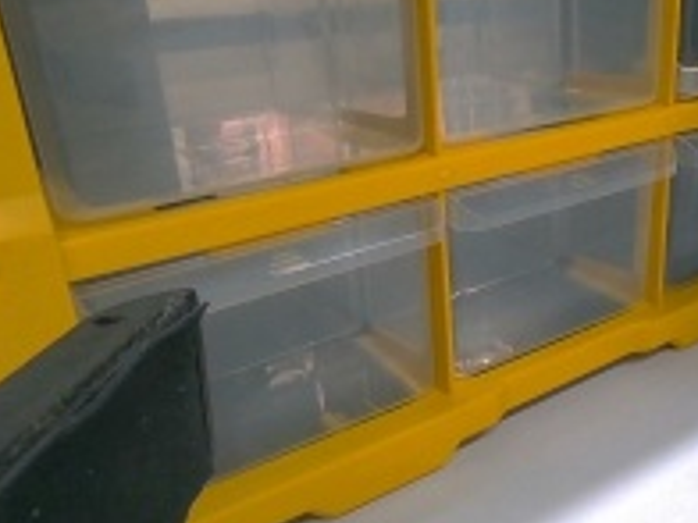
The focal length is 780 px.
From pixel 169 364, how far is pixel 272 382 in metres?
0.181

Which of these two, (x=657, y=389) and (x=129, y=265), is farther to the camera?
(x=657, y=389)

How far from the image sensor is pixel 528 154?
0.279 meters

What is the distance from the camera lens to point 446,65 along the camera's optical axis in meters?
0.263

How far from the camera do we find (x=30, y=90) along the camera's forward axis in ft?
0.670

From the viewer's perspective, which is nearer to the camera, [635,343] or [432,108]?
[432,108]

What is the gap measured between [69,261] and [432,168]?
0.114 m

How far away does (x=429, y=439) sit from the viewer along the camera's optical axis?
0.288 m

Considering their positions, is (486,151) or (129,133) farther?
(486,151)

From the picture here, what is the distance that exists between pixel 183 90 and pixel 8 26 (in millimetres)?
43

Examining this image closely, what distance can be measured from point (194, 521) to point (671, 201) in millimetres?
242

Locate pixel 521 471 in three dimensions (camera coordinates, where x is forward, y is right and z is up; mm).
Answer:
(288, 66, -81)

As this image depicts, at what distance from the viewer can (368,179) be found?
25.2 centimetres

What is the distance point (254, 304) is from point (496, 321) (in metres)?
0.105

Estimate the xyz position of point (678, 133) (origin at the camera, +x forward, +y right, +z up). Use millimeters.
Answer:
(318, 143, 56)

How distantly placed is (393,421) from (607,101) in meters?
0.153

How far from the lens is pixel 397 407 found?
29.3 cm

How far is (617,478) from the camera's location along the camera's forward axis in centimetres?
27.8

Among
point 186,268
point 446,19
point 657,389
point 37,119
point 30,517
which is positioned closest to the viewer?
point 30,517

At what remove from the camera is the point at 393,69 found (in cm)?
25.3

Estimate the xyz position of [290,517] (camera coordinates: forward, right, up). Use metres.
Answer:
(0.268, -0.019, -0.087)

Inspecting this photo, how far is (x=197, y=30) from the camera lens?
0.219 m

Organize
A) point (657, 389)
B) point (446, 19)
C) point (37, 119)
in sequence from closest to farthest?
point (37, 119), point (446, 19), point (657, 389)
